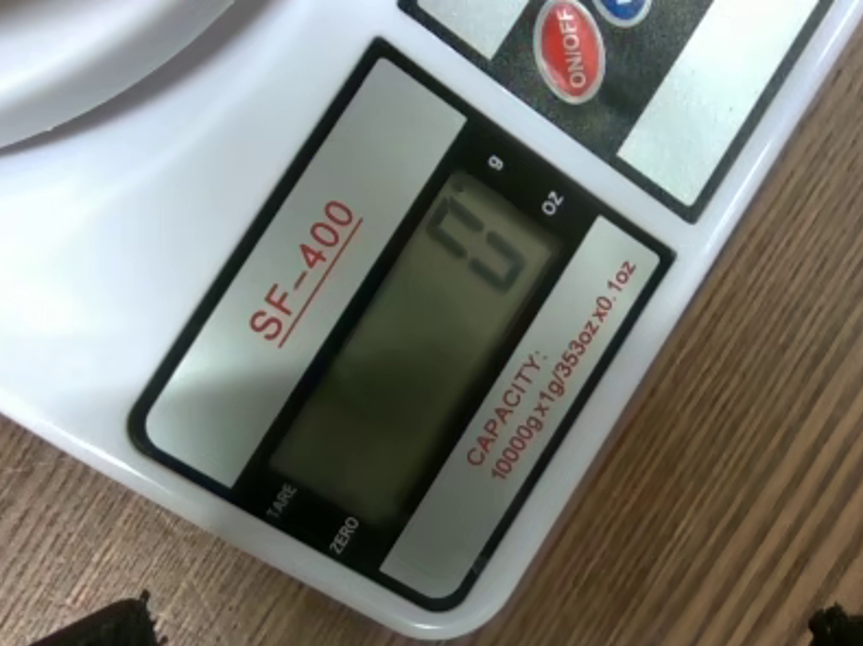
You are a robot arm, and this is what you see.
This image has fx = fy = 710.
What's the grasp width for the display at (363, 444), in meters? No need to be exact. Around 0.02 m
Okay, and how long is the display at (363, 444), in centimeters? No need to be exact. Around 5 cm
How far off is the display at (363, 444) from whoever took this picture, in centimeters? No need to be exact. Around 11 cm
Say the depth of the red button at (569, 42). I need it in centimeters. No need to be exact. Around 11 cm
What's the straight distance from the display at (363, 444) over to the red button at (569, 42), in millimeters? Around 68 mm
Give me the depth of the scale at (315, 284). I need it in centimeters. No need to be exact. Around 10 cm
